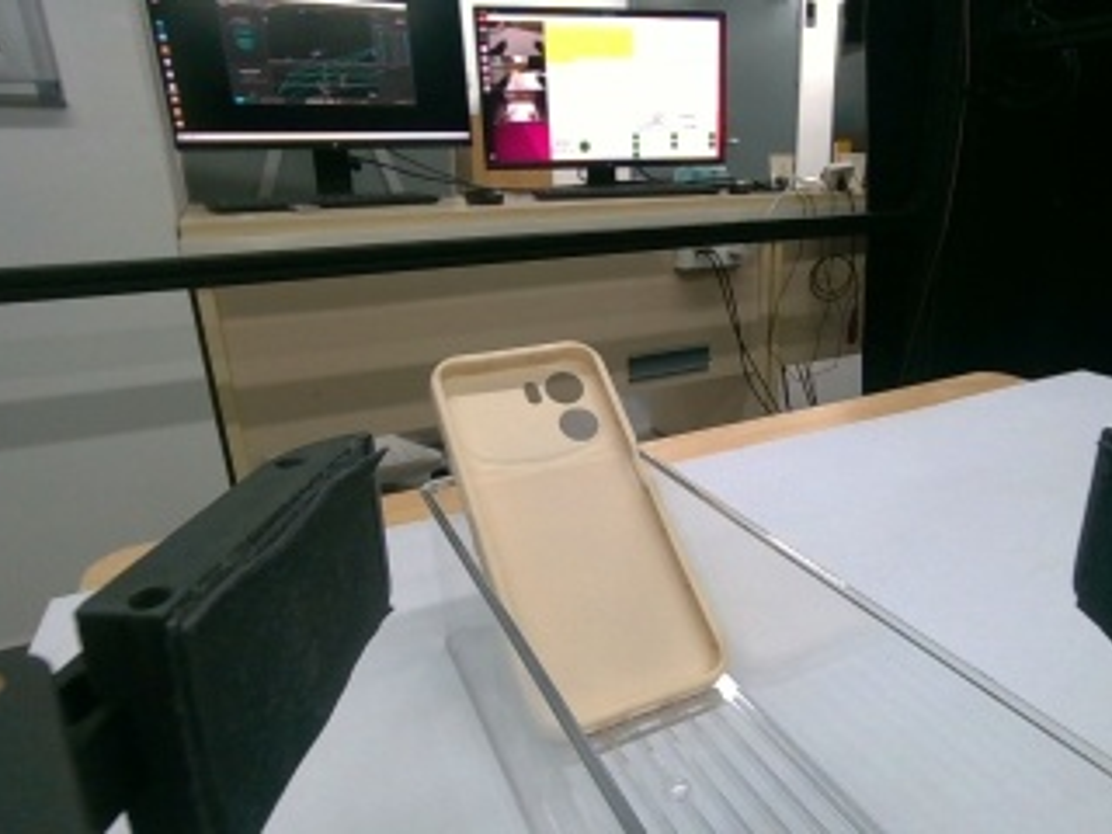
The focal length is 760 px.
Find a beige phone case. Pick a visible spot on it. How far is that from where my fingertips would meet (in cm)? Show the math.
Where the fingertips would meet: pixel (712, 465), depth ≈ 11.4 cm
Beige phone case: pixel (585, 529), depth ≈ 31.2 cm
Forward = object depth - fingertip depth = 31.2 - 11.4 = 19.8 cm
Right of the fingertips ≈ -3.6 cm
Down from the fingertips ≈ 4.0 cm
Total distance = sqrt(forward^2 + right^2 + down^2) = sqrt(19.8^2 + (-3.6)^2 + 4.0^2) = 20.5 cm
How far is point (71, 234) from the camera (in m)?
1.135
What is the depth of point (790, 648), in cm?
31.6
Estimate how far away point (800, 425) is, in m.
0.656
